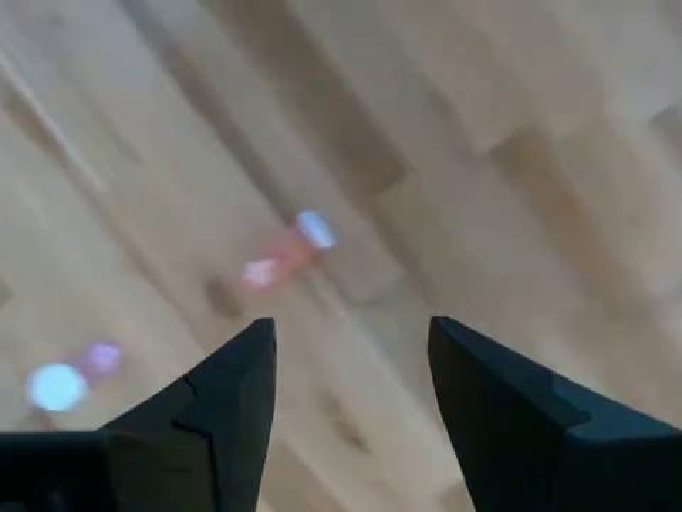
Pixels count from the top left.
Input: Give me the range from the camera to the spot at pixel (596, 117). (Unit: centimetres) Leave out the unit.
Output: 30.0
Input: Checking: how far is the spot at pixel (138, 370) from my camera right now in centimetres? Leave out the unit.
Output: 31.5
Input: Compute the depth of the spot at pixel (91, 105) in camera coordinates. (Unit: centimetres) Leave out the unit.
Output: 29.5
Input: What's the z-distance of the spot at pixel (681, 313) from the camera in centimetres? Leave out the unit.
Output: 31.5
